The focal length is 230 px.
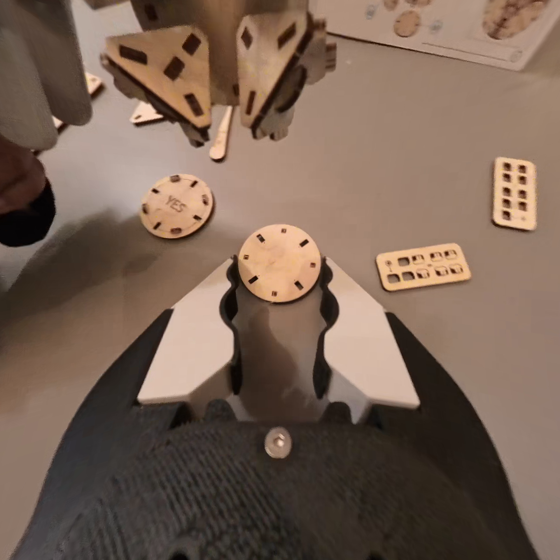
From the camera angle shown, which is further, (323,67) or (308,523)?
(323,67)

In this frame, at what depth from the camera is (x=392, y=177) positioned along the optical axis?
0.17m

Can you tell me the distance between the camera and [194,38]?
70mm

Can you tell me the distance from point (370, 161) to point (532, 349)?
155 millimetres

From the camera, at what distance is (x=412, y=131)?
0.18 metres

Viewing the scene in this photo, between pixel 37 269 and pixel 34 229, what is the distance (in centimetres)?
4.1

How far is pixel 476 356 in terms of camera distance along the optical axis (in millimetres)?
136

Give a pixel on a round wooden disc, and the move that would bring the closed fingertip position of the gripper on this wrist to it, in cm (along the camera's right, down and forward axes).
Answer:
(279, 263), offset (0.0, 0.4, -0.2)

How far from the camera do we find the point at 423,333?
141 millimetres

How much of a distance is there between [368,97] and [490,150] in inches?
3.93

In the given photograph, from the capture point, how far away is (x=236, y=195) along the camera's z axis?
173 millimetres

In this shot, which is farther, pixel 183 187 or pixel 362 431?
pixel 183 187

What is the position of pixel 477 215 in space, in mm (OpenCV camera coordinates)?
(134, -43, 159)

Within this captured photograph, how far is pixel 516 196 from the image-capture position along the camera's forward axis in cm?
15.8

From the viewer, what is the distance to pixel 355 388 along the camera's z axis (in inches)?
2.54

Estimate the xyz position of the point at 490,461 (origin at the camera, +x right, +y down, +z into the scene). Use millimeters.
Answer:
(45, 39, 51)

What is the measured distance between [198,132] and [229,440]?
0.280ft

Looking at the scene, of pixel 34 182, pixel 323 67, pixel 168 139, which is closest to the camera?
pixel 323 67
